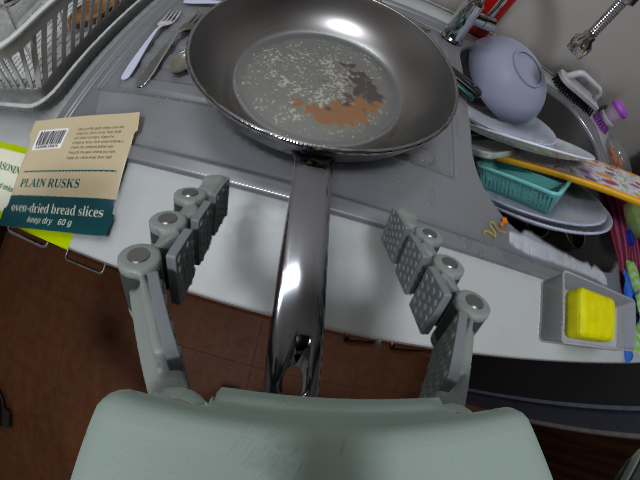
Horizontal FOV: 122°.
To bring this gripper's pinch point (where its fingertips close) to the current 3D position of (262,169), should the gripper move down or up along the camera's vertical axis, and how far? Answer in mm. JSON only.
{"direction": "up", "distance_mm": 51}

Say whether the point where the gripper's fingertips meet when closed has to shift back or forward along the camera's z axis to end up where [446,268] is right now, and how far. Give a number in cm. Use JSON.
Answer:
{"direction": "back", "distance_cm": 3.6}

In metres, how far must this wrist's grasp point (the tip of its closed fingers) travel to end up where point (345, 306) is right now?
0.11

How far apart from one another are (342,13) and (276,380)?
0.40m

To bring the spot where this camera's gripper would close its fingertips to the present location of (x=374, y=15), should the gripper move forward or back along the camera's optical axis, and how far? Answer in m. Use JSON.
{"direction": "forward", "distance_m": 0.155}

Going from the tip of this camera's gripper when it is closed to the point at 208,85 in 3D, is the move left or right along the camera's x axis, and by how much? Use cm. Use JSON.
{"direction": "left", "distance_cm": 9.7}

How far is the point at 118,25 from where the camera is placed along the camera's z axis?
0.897 feet

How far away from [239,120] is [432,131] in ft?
0.54

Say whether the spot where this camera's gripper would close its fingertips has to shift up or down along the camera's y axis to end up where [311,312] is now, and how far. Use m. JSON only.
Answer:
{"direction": "down", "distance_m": 0.049}

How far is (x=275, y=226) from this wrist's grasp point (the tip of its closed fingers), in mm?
97

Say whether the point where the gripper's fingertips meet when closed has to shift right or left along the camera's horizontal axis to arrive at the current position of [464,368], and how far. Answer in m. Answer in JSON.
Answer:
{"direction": "right", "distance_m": 0.045}

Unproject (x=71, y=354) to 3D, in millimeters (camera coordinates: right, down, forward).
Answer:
(-982, 452, 845)

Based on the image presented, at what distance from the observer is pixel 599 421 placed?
0.39m

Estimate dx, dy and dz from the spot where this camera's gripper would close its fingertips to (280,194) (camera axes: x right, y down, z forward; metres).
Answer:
(-0.028, -0.028, 0.097)

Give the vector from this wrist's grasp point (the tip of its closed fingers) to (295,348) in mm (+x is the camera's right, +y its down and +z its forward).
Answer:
(-8, 66, 0)

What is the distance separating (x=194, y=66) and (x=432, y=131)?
0.719ft

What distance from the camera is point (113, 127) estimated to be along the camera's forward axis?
0.761ft

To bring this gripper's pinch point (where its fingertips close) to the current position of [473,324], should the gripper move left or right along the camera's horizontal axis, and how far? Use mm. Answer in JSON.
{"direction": "right", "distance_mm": 59}

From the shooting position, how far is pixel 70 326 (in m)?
0.88

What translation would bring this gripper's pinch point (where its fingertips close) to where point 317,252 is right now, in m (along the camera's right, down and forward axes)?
(0.004, 0.017, 0.025)
